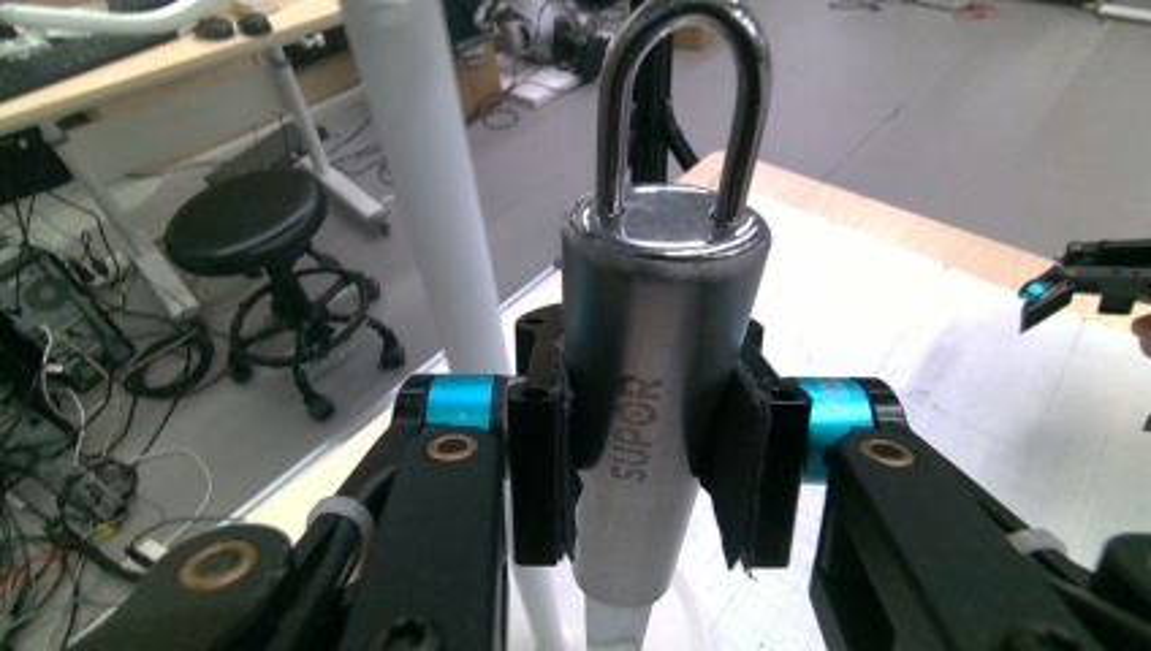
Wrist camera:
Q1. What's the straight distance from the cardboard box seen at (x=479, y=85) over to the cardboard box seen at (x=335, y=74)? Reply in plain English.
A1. Estimated: 26.8 in.

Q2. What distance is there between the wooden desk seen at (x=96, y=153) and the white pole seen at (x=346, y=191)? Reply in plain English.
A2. Just about 24.1 in.

